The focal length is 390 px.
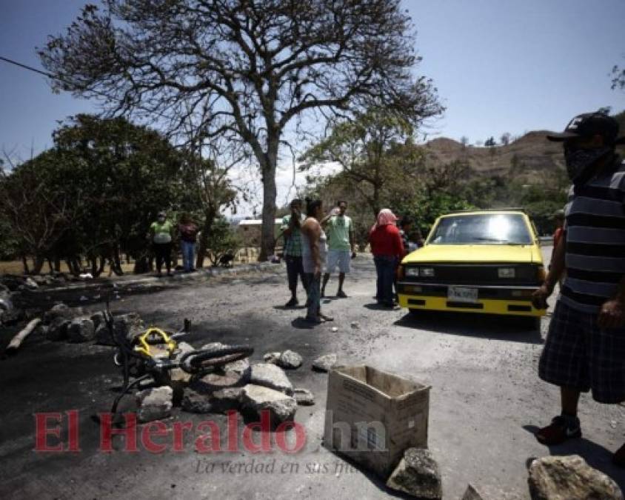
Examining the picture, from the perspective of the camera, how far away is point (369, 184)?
23.2 m

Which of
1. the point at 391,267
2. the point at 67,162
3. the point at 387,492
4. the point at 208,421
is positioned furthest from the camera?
the point at 67,162

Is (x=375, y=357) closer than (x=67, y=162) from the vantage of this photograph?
Yes

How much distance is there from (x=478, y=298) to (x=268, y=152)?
37.9 ft

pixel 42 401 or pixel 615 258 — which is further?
pixel 42 401

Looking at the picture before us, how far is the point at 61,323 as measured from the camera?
5258 millimetres

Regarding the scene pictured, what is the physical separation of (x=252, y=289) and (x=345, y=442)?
6971 mm

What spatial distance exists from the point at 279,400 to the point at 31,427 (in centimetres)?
191

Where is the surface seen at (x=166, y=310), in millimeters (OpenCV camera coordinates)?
(-2655, 1089, 7023)

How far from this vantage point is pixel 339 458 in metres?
2.53

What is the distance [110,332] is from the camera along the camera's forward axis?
3.73 meters

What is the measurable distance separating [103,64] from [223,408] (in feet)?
42.9

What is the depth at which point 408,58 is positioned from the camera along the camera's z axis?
13.8 metres

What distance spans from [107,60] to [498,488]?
47.9 feet

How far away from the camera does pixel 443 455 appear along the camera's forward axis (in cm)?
257

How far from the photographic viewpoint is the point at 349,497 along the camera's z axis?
2172 mm

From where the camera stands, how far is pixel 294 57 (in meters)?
14.5

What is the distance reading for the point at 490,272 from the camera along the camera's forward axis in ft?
16.7

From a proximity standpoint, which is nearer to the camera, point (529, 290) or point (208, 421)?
point (208, 421)

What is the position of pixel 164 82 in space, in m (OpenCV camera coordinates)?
(-5.04, -5.68, 13.13)

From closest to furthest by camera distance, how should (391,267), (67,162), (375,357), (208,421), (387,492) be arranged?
(387,492) → (208,421) → (375,357) → (391,267) → (67,162)

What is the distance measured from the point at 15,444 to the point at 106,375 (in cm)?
122

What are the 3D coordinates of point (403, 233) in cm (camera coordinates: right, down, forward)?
(182, -32, 769)
